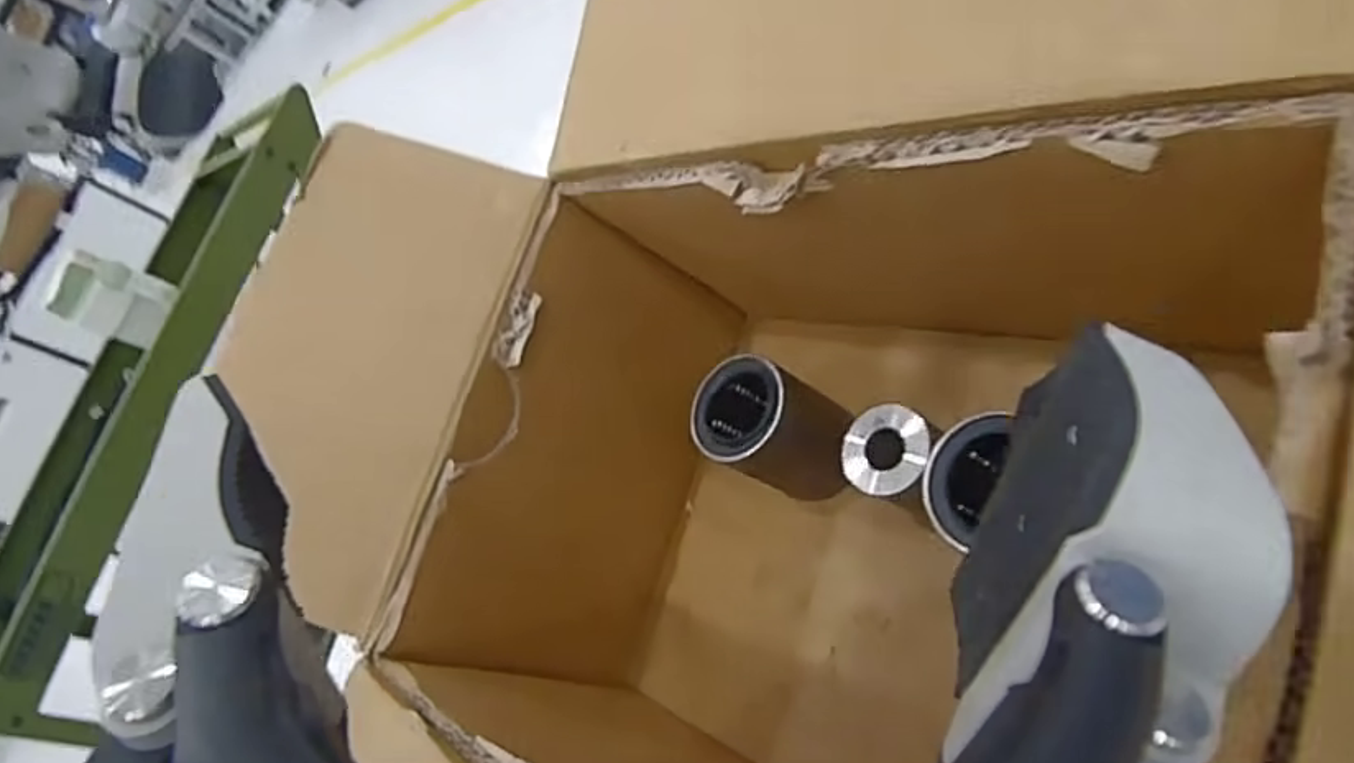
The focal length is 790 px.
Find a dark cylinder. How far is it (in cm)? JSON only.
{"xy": [766, 441], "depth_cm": 32.9}
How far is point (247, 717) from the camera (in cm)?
6.8
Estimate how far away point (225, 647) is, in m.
0.074
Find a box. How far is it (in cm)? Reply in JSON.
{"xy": [1118, 92], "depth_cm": 18.5}
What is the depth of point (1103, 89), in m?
0.188
